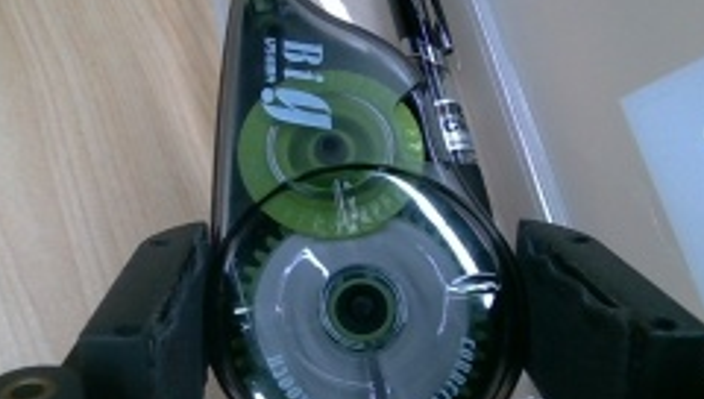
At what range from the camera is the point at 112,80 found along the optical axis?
0.180 metres

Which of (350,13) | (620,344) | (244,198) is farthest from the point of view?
(350,13)

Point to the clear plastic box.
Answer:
(638, 92)

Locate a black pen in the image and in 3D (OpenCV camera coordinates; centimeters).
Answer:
(429, 48), at (2.2, -4.3, 18.4)

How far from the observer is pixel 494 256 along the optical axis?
9.1cm

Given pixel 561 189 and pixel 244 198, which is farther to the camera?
pixel 561 189

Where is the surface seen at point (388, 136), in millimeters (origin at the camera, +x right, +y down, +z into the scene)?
(5, -10, 98)

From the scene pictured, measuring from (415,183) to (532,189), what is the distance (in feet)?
0.300

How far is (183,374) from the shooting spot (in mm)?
78

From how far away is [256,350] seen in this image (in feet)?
0.286

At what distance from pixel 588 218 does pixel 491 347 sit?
10.2cm

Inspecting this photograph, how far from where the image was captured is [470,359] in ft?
0.287

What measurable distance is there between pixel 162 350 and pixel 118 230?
10.2 cm

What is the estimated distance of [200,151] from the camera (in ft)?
0.571

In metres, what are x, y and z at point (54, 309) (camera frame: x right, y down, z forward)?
(-0.074, 0.027, 0.152)

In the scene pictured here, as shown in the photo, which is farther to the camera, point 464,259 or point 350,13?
point 350,13

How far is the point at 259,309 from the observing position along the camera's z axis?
0.089 metres

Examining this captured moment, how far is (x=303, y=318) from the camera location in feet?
0.290

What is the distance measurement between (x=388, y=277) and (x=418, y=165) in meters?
0.018
